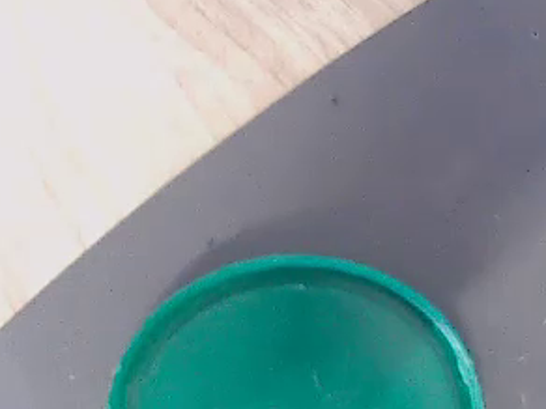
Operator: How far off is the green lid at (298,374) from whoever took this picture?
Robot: 4.3 inches
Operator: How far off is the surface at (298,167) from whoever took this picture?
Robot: 4.7 inches
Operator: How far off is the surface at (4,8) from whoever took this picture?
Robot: 5.1 inches
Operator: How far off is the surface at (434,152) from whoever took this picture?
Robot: 4.7 inches
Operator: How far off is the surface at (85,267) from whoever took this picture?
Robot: 4.6 inches
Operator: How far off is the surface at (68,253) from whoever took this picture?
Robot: 4.6 inches
